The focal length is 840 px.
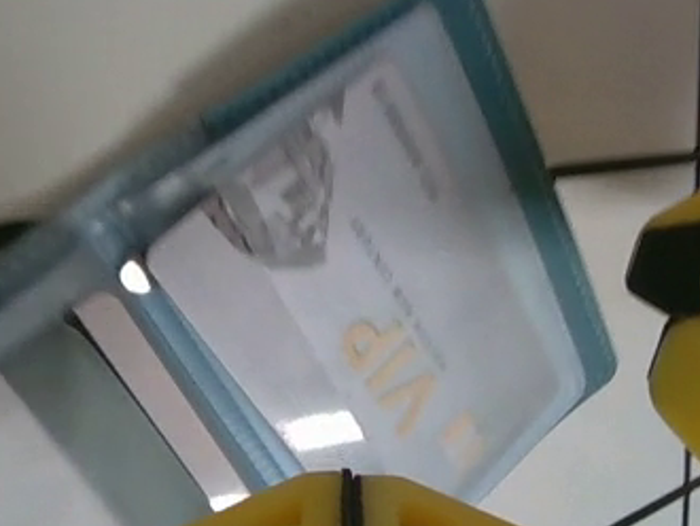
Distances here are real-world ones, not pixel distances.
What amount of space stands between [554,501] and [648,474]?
4.2cm

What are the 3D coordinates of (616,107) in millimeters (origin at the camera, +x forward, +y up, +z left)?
(211, 40, -68)

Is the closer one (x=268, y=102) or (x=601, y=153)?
(x=268, y=102)

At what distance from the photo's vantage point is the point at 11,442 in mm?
114

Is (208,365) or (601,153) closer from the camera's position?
(208,365)

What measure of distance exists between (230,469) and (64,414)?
3.1cm

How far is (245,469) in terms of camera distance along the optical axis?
140mm

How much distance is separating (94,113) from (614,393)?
16.0 centimetres

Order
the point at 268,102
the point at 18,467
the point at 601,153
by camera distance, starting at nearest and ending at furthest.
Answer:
the point at 18,467 → the point at 268,102 → the point at 601,153

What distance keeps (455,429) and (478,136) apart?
0.191ft

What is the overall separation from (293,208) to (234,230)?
0.038 feet

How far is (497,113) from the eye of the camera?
16.4 cm

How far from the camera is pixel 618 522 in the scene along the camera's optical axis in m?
0.237

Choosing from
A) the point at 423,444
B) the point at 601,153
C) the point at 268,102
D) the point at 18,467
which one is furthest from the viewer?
the point at 601,153

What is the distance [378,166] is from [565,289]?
0.060 m

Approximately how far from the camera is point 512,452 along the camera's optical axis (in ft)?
0.598

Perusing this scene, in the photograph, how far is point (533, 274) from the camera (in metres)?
0.178

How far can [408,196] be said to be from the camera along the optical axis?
0.153m

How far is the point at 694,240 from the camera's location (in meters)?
0.154

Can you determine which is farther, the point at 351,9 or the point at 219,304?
the point at 351,9

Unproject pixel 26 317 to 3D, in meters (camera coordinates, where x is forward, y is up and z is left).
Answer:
(0.113, -0.007, 0.044)

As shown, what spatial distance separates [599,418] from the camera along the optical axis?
0.738 feet

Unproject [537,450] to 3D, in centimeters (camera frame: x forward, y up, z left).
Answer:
(21.0, -4.6, -4.6)
